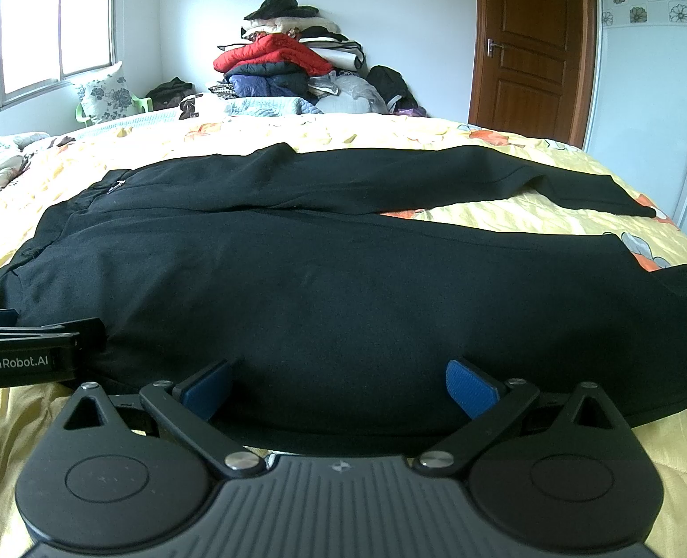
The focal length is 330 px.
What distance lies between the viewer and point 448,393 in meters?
0.140

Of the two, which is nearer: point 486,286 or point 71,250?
point 486,286

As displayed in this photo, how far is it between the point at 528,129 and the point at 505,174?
2.389 metres

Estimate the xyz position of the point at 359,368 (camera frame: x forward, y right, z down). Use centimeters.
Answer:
(15.1, 0.8, 4.2)

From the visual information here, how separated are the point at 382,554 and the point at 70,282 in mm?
275

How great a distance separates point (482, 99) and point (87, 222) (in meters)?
2.535

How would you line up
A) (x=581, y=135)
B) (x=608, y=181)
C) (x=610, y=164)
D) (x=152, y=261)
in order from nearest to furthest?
(x=152, y=261), (x=608, y=181), (x=610, y=164), (x=581, y=135)

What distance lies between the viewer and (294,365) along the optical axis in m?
0.151

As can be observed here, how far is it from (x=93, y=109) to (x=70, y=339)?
7.907ft

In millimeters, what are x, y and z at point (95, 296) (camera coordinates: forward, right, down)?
(184, -172, 11)

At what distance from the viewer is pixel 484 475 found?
1.83 inches

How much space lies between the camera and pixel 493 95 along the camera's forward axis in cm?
200.4

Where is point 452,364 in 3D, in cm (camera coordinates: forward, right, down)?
(13.7, 4.8, 3.8)

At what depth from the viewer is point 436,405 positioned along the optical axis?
13.7 cm

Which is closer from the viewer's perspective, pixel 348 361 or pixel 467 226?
pixel 348 361

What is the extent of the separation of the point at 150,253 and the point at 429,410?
0.217m

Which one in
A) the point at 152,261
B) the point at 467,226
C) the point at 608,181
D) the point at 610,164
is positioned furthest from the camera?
the point at 610,164

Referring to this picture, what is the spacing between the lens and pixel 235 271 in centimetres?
20.6

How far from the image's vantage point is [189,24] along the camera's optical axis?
2.026m

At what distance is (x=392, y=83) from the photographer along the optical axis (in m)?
2.021

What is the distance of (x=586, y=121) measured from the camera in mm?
1064

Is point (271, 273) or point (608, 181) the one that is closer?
point (271, 273)

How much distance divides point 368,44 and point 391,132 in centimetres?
210.1
